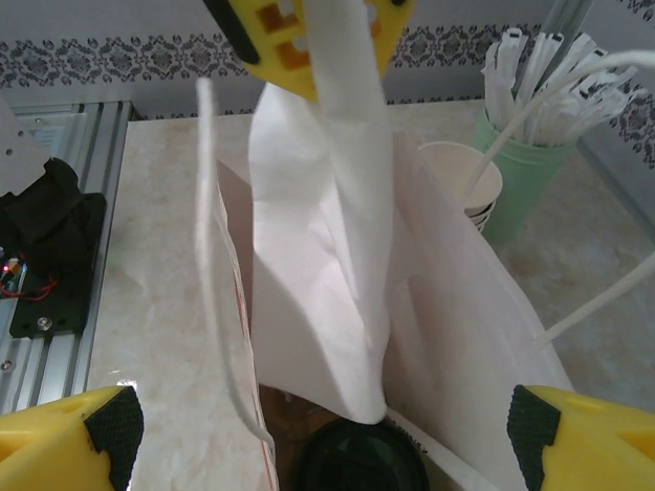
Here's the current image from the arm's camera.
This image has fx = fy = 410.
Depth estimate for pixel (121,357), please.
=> 16.3 inches
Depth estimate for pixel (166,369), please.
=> 16.2 inches
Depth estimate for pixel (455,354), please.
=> 9.4 inches
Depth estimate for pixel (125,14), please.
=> 22.5 inches
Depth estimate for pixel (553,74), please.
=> 17.6 inches
